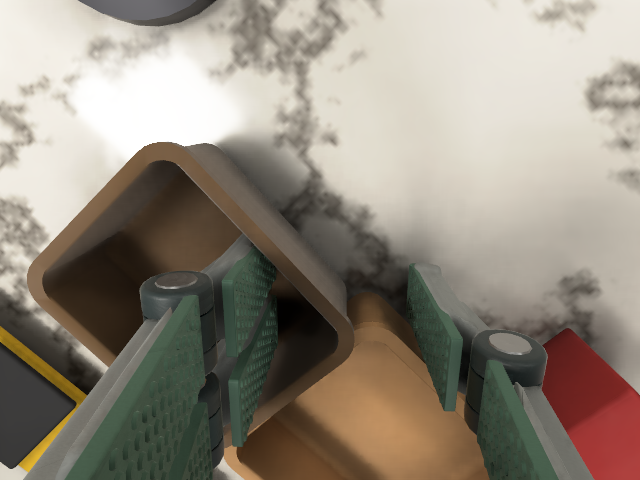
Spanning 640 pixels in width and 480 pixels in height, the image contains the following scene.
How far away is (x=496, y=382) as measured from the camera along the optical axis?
0.106m

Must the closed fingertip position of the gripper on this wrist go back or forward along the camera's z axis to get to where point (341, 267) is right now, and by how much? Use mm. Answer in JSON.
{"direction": "forward", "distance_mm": 30}

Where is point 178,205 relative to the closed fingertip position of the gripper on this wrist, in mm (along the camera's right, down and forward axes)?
(-75, -45, 23)

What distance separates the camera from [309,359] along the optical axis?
17.0 centimetres

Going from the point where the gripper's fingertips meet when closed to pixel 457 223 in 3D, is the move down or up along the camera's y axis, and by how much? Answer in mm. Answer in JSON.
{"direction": "up", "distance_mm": 36}

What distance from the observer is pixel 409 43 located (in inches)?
6.83

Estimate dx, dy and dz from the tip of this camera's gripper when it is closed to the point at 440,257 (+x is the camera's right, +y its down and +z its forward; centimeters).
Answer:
(4.8, -2.0, 2.5)

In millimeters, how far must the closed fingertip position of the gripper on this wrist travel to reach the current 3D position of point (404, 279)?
44

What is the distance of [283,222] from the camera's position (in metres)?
0.186

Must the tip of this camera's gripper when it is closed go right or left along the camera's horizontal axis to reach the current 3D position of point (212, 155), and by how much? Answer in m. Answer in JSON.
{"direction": "left", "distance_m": 0.052}

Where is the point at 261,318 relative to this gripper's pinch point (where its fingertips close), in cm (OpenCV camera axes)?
(-3.3, 0.4, 0.1)

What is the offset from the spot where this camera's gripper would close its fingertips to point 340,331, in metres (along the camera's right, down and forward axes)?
(-0.001, 0.005, -0.016)

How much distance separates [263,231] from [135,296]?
89 millimetres

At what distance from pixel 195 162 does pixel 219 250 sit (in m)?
0.067

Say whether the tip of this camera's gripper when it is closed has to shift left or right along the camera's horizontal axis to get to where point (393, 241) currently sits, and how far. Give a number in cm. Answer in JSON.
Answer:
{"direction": "right", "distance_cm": 2.6}

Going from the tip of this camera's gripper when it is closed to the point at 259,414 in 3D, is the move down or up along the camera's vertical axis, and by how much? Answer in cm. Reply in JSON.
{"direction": "down", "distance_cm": 4.2}

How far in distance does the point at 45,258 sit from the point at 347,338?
0.116 m

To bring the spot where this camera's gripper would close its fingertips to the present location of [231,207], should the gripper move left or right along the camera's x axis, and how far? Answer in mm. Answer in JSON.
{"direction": "left", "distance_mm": 40}

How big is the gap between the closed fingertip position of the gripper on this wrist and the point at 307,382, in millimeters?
31

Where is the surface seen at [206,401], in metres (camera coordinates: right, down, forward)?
(-0.033, 0.048, 0.124)
